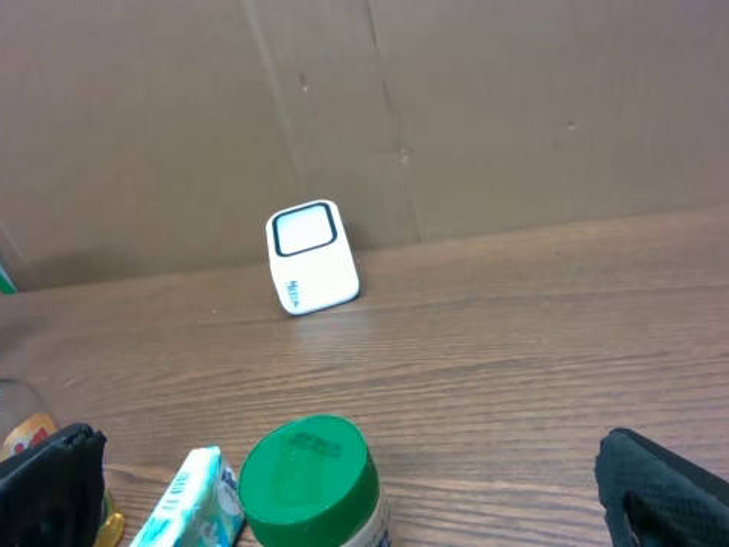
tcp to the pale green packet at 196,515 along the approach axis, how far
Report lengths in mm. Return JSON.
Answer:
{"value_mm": 121}
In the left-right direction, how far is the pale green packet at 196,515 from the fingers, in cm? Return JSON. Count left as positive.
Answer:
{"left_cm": 9.4}
